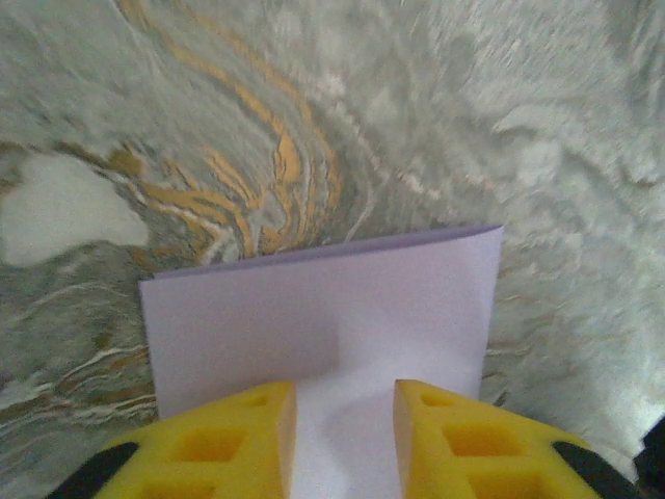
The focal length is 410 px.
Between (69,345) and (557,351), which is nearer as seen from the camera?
(69,345)

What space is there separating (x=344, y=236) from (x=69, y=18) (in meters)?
0.066

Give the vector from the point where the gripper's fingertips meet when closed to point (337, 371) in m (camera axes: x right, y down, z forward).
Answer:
(-0.001, -0.003, 0.014)

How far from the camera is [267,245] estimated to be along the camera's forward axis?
0.089 metres

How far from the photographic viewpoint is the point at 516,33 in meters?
0.116

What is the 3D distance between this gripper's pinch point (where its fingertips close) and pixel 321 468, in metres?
0.032

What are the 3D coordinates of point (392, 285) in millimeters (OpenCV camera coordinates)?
(15, 9, 110)

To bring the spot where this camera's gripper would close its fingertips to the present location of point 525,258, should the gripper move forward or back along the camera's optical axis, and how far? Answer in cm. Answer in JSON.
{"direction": "forward", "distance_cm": 5.0}

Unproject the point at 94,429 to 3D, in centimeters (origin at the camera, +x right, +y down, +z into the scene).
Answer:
(-4.7, 3.5, 7.8)

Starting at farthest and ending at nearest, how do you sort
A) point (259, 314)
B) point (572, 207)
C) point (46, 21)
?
point (572, 207) → point (259, 314) → point (46, 21)

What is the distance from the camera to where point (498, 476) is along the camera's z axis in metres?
0.058

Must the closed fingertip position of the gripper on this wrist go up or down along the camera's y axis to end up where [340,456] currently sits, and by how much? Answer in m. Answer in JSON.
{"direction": "down", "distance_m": 0.024}

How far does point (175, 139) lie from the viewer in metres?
0.075

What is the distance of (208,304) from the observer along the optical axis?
8.4cm

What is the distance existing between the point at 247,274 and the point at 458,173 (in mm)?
67

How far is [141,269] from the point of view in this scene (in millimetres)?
77

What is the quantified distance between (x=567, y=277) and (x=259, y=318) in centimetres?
13.1

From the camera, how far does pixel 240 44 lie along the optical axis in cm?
7.7

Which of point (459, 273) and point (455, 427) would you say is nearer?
point (455, 427)

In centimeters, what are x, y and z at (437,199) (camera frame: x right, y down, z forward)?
(2.8, -1.4, 11.4)

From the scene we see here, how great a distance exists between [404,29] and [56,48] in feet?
0.234

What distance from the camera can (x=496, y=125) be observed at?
12.0 cm

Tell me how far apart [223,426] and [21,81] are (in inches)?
2.52

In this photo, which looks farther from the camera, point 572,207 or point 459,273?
point 572,207

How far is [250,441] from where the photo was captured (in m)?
0.065

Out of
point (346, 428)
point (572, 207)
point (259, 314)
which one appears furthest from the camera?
point (572, 207)

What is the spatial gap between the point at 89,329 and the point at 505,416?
0.076 metres
